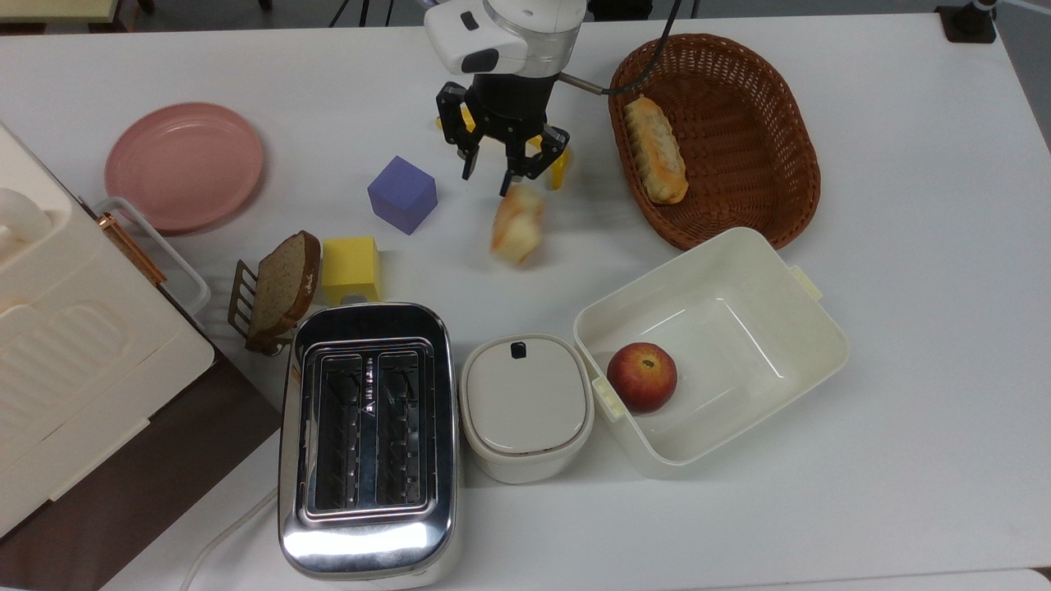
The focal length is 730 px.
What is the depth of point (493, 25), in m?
0.608
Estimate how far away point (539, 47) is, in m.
0.615
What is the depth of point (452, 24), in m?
0.611
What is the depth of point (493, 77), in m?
0.659
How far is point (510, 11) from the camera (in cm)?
59.6
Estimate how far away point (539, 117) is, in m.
0.708
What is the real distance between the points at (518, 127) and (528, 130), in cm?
1.0
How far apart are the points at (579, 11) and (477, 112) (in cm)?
16.0
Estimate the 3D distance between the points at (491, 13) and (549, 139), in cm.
15.1
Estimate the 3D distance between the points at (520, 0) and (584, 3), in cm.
5.7
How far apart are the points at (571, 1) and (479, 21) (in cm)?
7.8
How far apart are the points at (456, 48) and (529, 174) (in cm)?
18.7
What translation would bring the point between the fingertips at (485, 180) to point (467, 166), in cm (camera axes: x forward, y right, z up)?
-2.2, -1.8, 1.2
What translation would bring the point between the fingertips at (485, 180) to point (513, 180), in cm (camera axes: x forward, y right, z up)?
-2.3, 3.1, -0.5
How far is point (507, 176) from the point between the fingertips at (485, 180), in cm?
4.0
